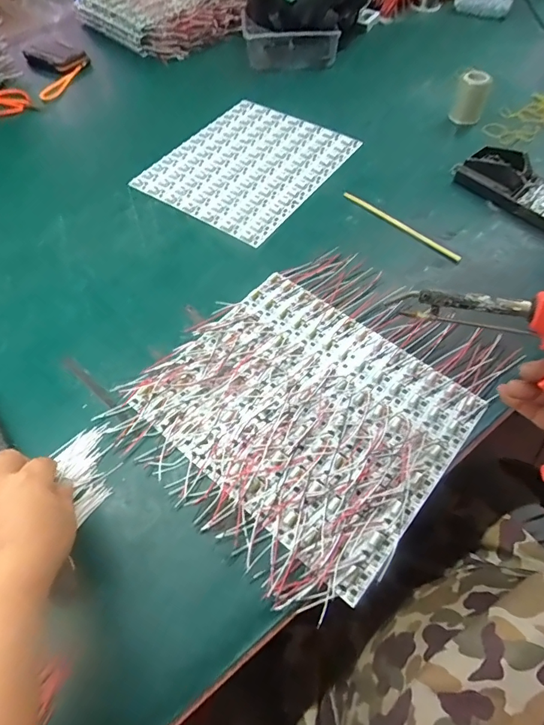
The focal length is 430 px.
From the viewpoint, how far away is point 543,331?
12.40 inches

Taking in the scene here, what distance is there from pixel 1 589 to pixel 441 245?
58.5 centimetres

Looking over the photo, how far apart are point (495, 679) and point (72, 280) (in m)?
0.585

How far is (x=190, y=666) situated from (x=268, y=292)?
1.266 feet

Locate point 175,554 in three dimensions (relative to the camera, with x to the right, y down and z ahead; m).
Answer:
(-0.085, 0.168, 0.378)

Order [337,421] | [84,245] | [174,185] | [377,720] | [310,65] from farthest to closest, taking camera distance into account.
[310,65] > [174,185] > [84,245] > [337,421] > [377,720]

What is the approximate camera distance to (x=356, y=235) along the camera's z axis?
588 mm

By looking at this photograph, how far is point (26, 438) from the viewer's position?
1.445 ft

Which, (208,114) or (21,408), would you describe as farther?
(208,114)

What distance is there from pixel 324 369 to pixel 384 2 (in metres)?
0.938

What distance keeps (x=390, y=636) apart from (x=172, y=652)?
19.1cm

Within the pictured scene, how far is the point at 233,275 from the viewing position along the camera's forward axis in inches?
22.03

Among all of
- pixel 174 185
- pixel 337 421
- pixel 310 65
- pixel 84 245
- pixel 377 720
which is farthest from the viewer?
pixel 310 65

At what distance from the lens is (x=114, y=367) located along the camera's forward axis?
19.26 inches

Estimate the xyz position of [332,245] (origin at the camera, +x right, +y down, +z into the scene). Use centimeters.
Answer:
(8.1, -15.6, 57.5)

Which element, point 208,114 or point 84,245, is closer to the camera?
point 84,245

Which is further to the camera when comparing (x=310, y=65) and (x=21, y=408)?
(x=310, y=65)

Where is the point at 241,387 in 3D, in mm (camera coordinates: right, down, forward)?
(-32, 27, 464)

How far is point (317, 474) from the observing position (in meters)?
0.417

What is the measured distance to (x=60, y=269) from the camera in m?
0.571

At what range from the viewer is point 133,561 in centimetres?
37.6

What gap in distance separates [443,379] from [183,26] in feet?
2.925

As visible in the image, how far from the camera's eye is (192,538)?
0.384 meters
